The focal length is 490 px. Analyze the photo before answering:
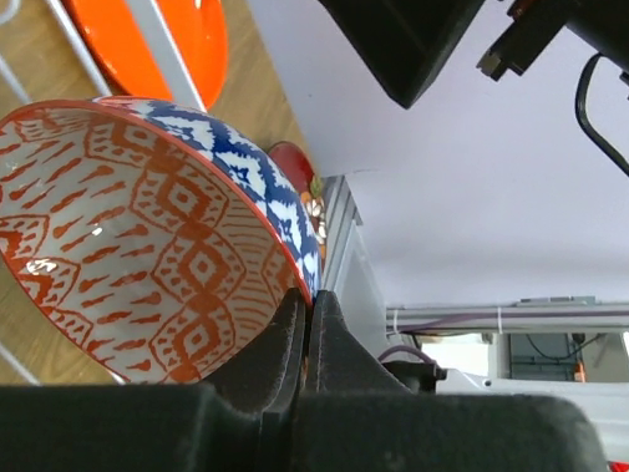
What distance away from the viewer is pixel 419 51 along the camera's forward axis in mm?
159

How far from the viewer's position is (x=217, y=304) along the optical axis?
190 millimetres

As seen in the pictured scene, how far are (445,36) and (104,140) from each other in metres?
0.111

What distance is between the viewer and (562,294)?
28.45 inches

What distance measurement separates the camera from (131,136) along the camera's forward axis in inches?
6.11

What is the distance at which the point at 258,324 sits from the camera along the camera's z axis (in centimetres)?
18.4

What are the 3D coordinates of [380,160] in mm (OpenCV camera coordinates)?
(84, -95, 612)

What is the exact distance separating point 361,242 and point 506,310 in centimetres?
25.8

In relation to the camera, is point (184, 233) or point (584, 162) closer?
point (184, 233)

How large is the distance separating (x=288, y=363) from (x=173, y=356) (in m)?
0.116

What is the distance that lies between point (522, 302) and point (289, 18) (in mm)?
541

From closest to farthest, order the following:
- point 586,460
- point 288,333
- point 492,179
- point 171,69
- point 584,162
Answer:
point 586,460 → point 288,333 → point 171,69 → point 584,162 → point 492,179

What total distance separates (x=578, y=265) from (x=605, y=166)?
17.9cm

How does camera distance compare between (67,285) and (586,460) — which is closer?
(586,460)

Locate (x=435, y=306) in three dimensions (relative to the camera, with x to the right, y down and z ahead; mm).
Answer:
(202, 118, 804)

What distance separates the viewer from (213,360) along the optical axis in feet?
0.621

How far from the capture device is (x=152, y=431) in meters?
0.032

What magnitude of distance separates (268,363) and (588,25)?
0.483ft

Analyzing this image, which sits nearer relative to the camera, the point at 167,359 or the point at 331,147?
the point at 167,359

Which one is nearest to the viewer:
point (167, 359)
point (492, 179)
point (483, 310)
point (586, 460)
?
point (586, 460)

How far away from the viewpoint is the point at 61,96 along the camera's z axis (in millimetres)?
262

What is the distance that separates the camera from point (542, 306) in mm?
734

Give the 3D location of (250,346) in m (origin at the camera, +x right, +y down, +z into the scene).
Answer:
(-0.013, 0.022, 0.098)
